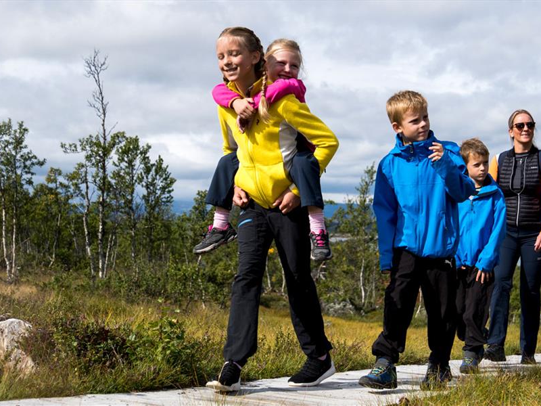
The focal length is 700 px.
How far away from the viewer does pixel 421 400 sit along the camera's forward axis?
325cm

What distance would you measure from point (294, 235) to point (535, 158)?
9.95ft

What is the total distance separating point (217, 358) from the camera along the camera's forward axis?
499 centimetres

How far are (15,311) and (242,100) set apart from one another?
4541mm

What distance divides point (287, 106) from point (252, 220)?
0.65m

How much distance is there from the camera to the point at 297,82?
11.9ft

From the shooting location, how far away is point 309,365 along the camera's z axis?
13.1ft

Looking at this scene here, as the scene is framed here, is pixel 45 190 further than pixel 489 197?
Yes

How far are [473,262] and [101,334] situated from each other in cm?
238

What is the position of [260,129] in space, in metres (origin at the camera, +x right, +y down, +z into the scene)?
(-0.05, -0.38, 3.65)

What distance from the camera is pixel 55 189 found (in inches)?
2040

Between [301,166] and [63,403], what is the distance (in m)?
1.59

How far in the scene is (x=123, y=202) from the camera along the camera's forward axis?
43.9m

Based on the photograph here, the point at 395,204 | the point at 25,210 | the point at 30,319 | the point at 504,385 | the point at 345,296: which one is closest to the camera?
the point at 504,385

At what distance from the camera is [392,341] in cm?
408

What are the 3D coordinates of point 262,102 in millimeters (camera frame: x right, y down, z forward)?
(-40, -508, 3538)

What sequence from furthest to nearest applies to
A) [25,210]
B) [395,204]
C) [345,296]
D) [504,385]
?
1. [25,210]
2. [345,296]
3. [395,204]
4. [504,385]

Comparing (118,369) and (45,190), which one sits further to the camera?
(45,190)

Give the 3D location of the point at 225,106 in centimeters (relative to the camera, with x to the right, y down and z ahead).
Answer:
(-24, -52, 376)

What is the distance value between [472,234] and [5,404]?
9.54 feet

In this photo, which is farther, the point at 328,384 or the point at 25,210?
the point at 25,210

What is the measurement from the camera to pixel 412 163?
4.07 metres

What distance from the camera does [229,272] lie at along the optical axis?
101 ft
